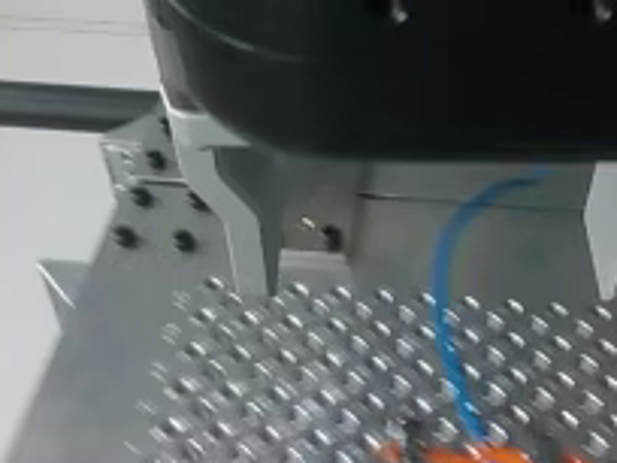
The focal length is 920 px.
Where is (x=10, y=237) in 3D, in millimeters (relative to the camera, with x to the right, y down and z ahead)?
(-467, 9, 1488)

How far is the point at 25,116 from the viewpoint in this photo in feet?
1.99

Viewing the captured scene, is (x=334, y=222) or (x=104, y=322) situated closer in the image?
(x=104, y=322)

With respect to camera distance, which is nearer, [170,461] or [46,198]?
[170,461]

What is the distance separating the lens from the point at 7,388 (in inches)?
50.43

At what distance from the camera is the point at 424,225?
1.510 feet

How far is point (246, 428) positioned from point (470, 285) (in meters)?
0.13

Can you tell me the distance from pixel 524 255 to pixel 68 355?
0.22m

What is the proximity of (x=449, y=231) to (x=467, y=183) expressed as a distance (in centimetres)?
3.9

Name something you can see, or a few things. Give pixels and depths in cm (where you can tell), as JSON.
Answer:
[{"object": "clip", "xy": [470, 458], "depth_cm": 36.1}, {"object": "blue cable", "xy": [443, 337]}]

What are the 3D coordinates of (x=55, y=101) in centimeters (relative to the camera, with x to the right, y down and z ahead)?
(-16.1, -8.3, 60.3)

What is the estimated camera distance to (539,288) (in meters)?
0.42

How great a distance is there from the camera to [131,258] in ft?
1.48

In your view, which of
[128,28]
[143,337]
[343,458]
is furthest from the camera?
[128,28]

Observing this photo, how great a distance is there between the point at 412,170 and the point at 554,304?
0.374 ft

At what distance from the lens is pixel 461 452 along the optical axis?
0.36m

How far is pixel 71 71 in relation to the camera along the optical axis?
5.799 ft

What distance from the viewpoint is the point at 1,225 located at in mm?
1507
